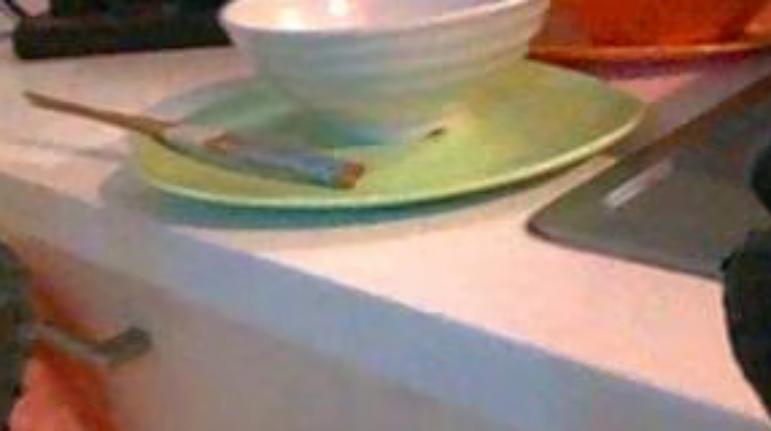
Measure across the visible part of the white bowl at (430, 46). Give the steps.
Physical span ~ 12.4 cm
Opposite edges: (256, 68), (534, 34)
Span in the image = sqrt((534 - 256)**2 + (68 - 34)**2) = 280 px
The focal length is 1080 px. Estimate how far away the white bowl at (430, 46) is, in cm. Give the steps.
Distance from the camera = focal length * physical span / span in the image = 1080 * 12.4 / 280 = 47.8 cm
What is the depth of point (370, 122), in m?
0.483
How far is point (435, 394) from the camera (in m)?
0.362
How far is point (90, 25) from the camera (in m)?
0.807
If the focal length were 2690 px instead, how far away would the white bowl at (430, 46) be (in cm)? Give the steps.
Distance from the camera = focal length * physical span / span in the image = 2690 * 12.4 / 280 = 119.1 cm
